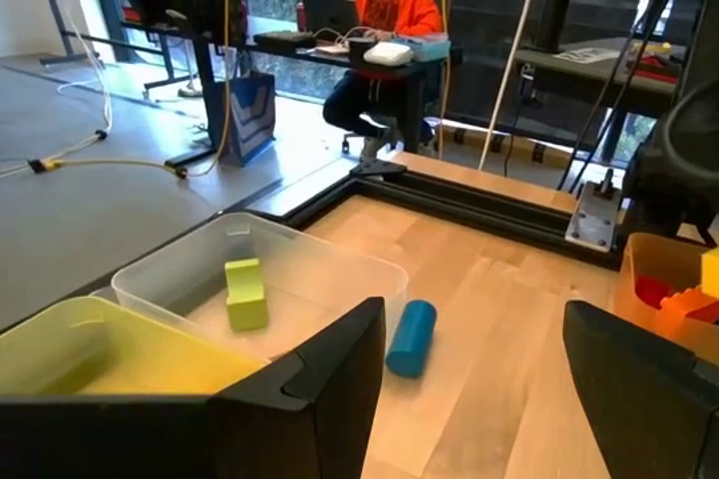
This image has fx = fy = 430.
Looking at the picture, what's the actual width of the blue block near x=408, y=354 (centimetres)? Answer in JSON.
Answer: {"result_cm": 2.9}
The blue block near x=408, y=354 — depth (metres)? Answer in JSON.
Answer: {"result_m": 0.321}
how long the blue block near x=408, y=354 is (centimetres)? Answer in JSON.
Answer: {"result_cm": 6.4}
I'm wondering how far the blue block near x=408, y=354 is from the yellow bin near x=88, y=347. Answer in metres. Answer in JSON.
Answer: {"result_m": 0.221}
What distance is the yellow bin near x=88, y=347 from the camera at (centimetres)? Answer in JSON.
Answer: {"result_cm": 29.3}
